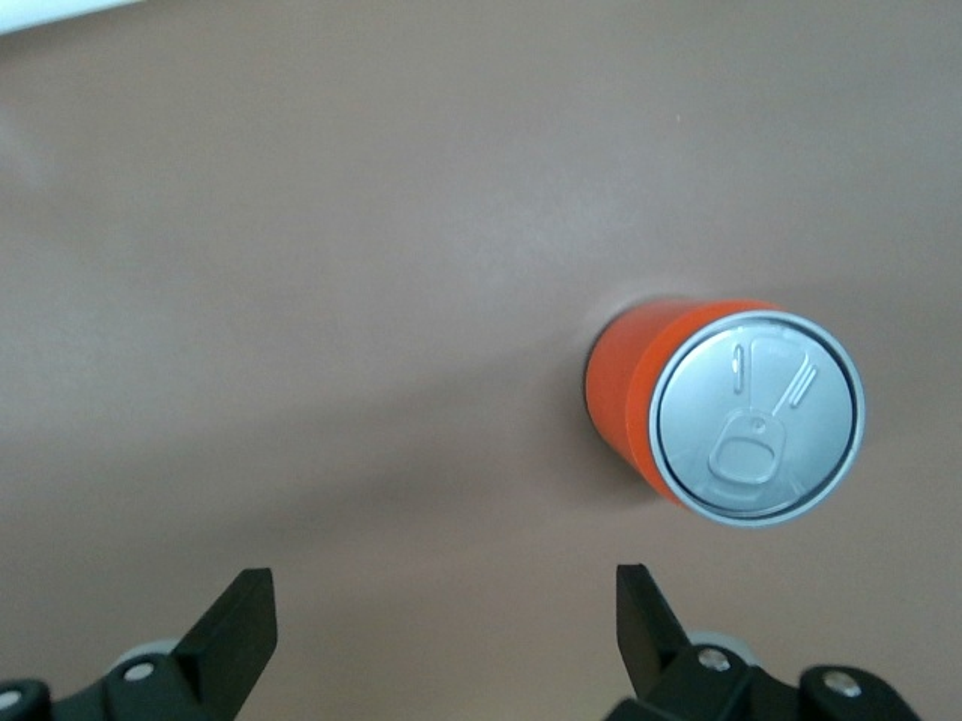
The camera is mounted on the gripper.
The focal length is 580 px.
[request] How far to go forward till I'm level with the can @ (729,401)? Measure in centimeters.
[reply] About 27.0 cm, forward only.
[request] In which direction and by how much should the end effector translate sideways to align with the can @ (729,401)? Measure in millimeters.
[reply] Close to 197 mm to the right.
